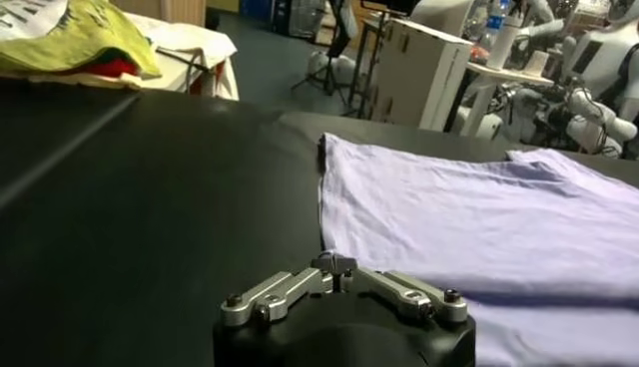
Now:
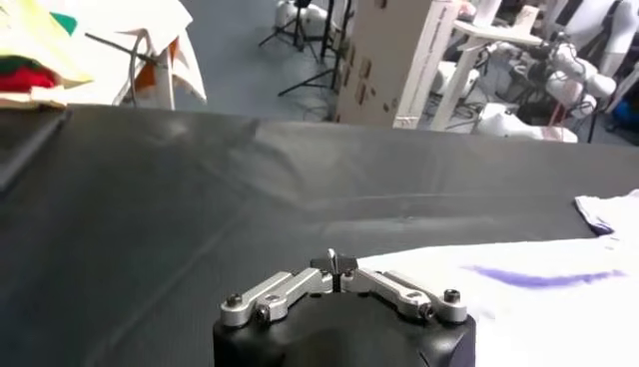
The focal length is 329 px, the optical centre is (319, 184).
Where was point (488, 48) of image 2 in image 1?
[507, 92]
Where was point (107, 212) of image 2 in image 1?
[168, 147]
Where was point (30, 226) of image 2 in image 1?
[117, 148]
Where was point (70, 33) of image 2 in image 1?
[149, 45]
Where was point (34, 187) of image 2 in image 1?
[119, 129]
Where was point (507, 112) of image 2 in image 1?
hidden
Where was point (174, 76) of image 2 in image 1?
[216, 95]
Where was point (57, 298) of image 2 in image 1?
[134, 184]
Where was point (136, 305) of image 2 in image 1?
[185, 194]
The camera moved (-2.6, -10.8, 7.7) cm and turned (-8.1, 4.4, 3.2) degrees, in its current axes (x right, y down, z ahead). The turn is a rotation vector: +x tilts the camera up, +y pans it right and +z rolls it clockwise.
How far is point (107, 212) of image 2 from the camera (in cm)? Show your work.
Match in image 1: (168, 147)
Lens distortion: small
Corrected for the turn = (168, 147) rotated by (8.1, -4.4, -3.2) degrees = (129, 106)
Shift in y = 106 - 212 = -106 px
Pixels from centre = 106 - 184 = -78 px
Depth = (focal length * move down - pixels from centre * move ahead) / shift = (329 * (-10.8) - (-78) * 7.7) / (-106) = (-3553.2 - (-600.6)) / (-106) = -2952.6 / (-106) = 27.9 cm
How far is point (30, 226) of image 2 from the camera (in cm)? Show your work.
Match in image 1: (117, 148)
Lens distortion: small
Corrected for the turn = (117, 148) rotated by (8.1, -4.4, -3.2) degrees = (72, 110)
Shift in y = 110 - 226 = -116 px
Pixels from centre = 110 - 184 = -74 px
Depth = (focal length * move down - pixels from centre * move ahead) / shift = (329 * (-10.8) - (-74) * 7.7) / (-116) = (-3553.2 - (-569.8)) / (-116) = -2983.4 / (-116) = 25.7 cm
